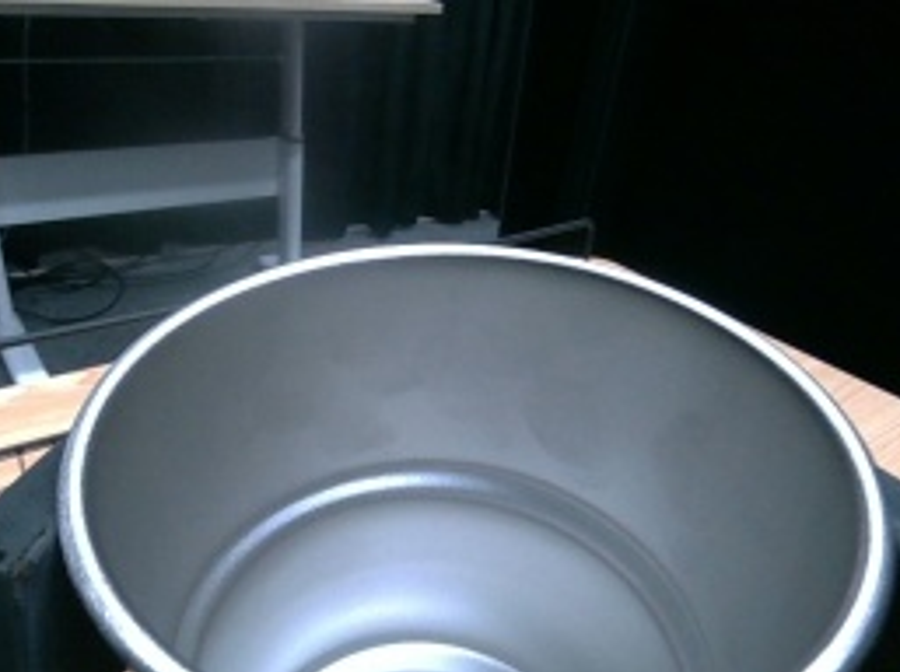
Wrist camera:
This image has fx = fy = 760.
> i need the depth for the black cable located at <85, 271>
202.1 cm
